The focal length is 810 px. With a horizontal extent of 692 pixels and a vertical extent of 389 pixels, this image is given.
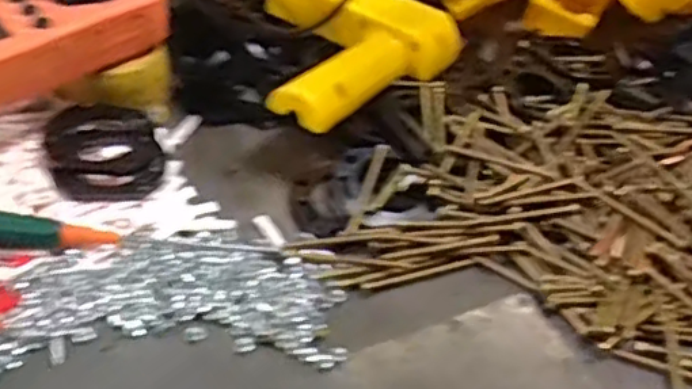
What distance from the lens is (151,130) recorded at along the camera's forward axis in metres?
0.422

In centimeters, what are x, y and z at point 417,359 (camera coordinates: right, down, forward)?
(3.0, 6.9, 34.9)

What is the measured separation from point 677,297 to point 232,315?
203 millimetres

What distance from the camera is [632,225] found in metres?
0.404

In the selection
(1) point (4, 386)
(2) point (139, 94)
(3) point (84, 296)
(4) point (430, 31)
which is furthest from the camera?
(4) point (430, 31)

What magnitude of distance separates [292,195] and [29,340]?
14.4cm

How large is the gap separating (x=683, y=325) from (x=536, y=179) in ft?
0.310

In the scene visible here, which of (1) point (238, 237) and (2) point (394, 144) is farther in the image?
(2) point (394, 144)

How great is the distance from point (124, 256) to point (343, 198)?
11.1 centimetres

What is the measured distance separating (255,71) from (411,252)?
166 mm

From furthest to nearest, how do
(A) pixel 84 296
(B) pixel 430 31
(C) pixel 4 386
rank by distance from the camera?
(B) pixel 430 31 > (A) pixel 84 296 > (C) pixel 4 386

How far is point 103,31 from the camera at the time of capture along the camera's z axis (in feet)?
1.309

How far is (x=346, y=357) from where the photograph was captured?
1.141 feet

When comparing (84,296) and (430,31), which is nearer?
(84,296)

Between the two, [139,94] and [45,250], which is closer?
[45,250]

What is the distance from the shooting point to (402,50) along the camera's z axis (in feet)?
1.508

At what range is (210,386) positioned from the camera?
1.095 feet

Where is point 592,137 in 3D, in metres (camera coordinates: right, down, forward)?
(0.134, -0.032, 0.449)

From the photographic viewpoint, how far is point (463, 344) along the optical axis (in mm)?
359

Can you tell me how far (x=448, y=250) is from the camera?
1.292ft

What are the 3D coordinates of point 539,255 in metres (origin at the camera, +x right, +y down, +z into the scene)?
(0.093, 0.029, 0.399)

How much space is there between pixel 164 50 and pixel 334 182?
12.5 centimetres

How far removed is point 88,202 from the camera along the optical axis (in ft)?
1.272
